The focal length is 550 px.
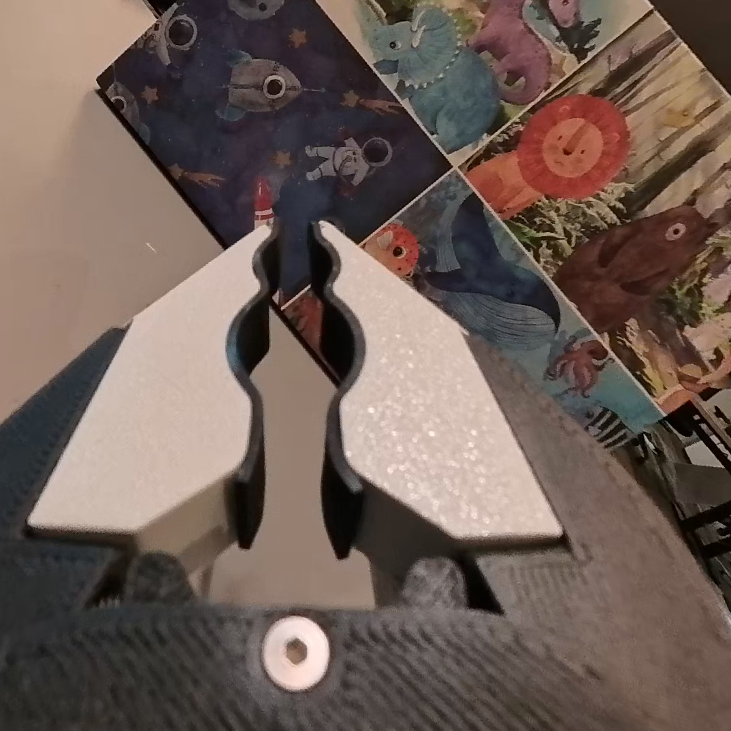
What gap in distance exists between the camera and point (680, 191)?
0.259 m

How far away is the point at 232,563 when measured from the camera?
0.571 feet

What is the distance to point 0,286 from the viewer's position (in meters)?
0.152

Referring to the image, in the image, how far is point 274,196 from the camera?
257mm

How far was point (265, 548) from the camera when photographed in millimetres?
188

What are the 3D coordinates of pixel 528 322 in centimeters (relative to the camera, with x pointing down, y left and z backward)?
(-2.4, -7.5, -27.3)

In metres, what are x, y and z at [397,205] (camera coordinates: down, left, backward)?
(-0.079, -0.014, -0.260)

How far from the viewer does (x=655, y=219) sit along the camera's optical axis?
26.2 cm

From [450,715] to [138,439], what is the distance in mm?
47

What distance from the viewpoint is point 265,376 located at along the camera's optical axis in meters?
0.237

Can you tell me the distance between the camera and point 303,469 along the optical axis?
0.225 metres

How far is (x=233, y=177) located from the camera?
25.5cm

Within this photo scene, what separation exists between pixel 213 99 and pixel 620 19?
7.53 inches

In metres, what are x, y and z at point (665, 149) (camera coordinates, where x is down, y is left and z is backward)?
(-0.100, -0.134, -0.254)
